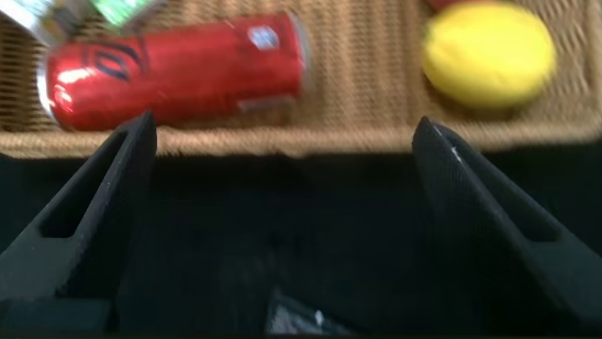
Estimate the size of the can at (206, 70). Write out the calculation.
Physical size ≈ 15.7 cm
Opposite edges: (48, 95), (308, 54)
Size in the image = √((308 - 48)² + (95 - 54)²) = 263 px
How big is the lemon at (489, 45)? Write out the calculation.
Physical size ≈ 7.1 cm
Opposite edges: (489, 0), (489, 110)
Size in the image = 110 - 0 = 110 px
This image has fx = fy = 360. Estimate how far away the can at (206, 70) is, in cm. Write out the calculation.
Distance from the camera = focal length × physical size / size in the image = 360 × 15.7 / 263 = 21.5 cm
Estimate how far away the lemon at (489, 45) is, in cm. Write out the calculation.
Distance from the camera = focal length × physical size / size in the image = 360 × 7.1 / 110 = 23.2 cm
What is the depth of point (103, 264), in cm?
8.4
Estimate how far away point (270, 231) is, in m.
0.25
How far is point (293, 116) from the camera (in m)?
0.26
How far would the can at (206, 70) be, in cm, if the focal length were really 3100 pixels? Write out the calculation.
Distance from the camera = focal length × physical size / size in the image = 3100 × 15.7 / 263 = 185.1 cm
